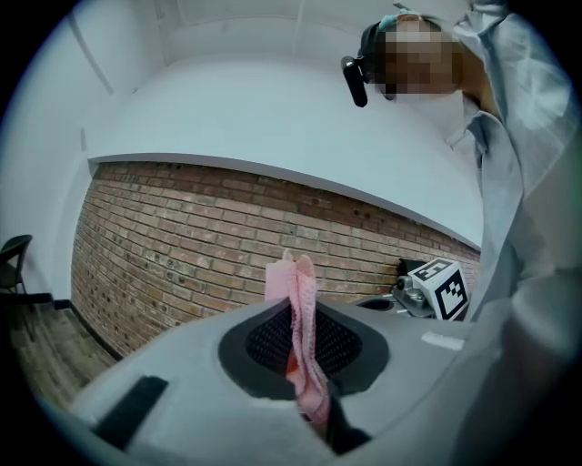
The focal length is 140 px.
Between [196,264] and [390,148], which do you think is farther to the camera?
[390,148]

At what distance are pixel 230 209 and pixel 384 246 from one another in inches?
34.31

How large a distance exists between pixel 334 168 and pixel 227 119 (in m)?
0.627

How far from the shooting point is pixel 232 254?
1.977 ft

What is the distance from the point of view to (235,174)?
679mm

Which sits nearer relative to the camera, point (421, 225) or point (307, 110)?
point (307, 110)

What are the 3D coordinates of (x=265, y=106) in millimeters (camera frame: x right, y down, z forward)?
(-165, -719, 616)

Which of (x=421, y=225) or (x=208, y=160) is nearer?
(x=208, y=160)

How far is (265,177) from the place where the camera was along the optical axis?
697 millimetres

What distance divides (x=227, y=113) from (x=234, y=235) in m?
0.690

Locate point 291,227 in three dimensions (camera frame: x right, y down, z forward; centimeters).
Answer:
(-1.2, -1.7, 66.6)

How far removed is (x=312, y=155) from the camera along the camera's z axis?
1.937 ft

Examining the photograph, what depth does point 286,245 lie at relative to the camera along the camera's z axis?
64.7cm

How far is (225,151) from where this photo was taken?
0.540 metres

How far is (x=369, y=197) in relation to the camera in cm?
64.4

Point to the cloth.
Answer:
(300, 329)

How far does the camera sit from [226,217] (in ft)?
2.075

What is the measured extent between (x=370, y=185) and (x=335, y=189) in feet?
0.591
